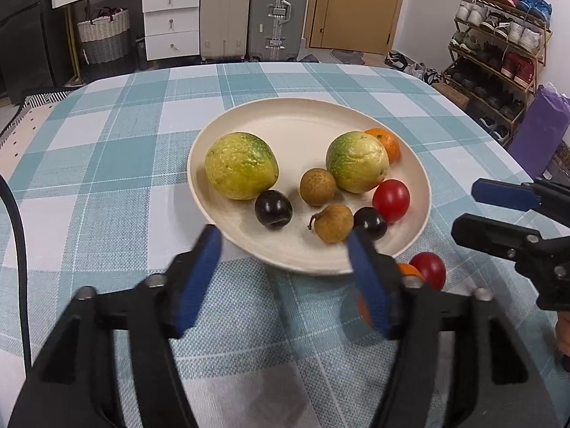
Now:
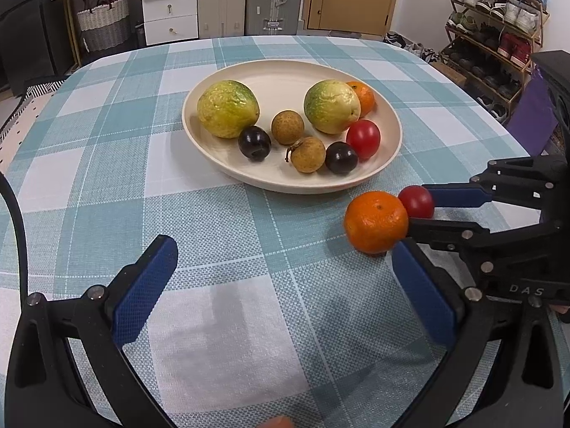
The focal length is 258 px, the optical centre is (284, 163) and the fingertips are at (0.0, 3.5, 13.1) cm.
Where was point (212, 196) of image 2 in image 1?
[226, 272]
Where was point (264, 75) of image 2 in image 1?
[277, 115]
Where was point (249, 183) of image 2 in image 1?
[269, 262]
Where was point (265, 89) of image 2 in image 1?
[280, 134]
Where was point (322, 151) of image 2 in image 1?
[350, 220]
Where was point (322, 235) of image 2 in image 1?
[349, 314]
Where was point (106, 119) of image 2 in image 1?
[100, 161]
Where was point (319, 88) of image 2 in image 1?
[345, 143]
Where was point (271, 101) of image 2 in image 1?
[286, 147]
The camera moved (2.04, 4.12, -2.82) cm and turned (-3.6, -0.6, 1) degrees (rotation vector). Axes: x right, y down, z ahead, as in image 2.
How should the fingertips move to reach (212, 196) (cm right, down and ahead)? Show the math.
In image 1: (226, 272)
Lens distortion: too large to triangulate
Estimated depth ≈ 20.6 cm
Right of the camera ≈ -6.0 cm
Down from the camera ≈ 2.8 cm
Offset = (right, down, depth) - fingertips = (-6.0, 2.8, 20.6) - (0.0, 3.5, 13.1) = (-6.0, -0.7, 7.5) cm
Between the fingers? no
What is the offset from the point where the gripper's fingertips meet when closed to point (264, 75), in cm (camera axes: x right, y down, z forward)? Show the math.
In image 1: (277, 115)
Lens distortion: too large to triangulate
Estimated depth ≈ 32.7 cm
Right of the camera ≈ -2.7 cm
Down from the camera ≈ -11.5 cm
Offset = (right, down, depth) - fingertips = (-2.7, -11.5, 32.7) - (0.0, 3.5, 13.1) = (-2.7, -15.0, 19.6) cm
Between the fingers? no
